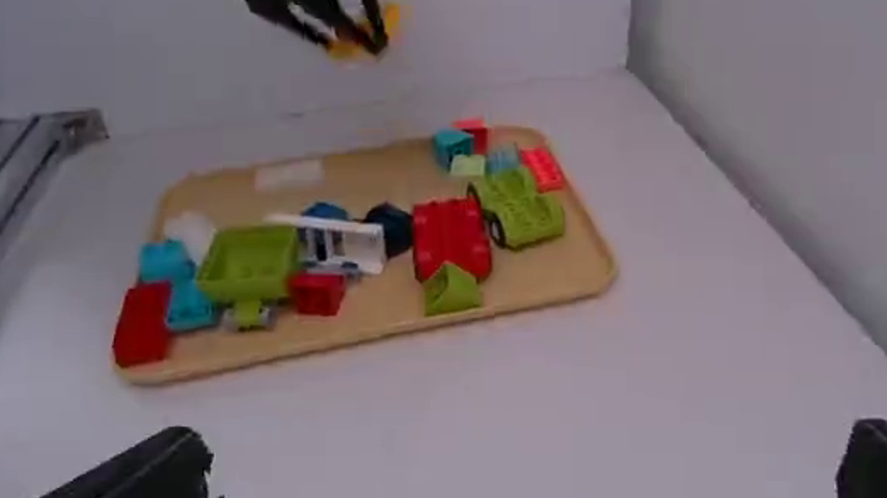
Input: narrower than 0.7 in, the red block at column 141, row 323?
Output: no
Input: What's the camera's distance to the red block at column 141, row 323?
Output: about 47.9 cm
